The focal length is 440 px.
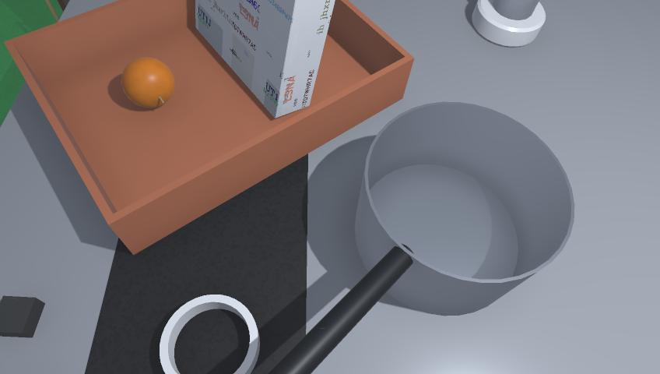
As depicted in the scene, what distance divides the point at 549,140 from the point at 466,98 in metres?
0.12

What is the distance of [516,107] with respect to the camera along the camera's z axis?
0.63m

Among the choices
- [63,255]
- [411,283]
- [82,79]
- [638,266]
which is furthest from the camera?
[82,79]

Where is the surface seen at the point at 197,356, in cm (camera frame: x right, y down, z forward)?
(-13.0, 16.6, 43.6)

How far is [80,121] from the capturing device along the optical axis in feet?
1.87

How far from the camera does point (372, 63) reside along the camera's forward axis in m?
0.63

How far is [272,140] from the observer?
1.624 ft

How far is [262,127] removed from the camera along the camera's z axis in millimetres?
582

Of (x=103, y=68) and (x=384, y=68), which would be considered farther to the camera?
(x=103, y=68)

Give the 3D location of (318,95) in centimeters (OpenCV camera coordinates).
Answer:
(-1.6, -12.7, 61.7)

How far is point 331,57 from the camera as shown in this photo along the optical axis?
657mm

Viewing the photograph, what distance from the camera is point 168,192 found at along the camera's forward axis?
0.44m

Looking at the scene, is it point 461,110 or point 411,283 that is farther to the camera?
point 461,110

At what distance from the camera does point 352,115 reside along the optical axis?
0.57 m

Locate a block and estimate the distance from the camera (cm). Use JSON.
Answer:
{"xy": [19, 315], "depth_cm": 42.7}

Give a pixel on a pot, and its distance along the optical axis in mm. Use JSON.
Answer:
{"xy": [449, 216], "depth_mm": 530}

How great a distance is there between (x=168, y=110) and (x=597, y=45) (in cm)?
66.5

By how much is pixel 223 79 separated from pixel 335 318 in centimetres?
40.8

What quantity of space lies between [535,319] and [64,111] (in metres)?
0.62
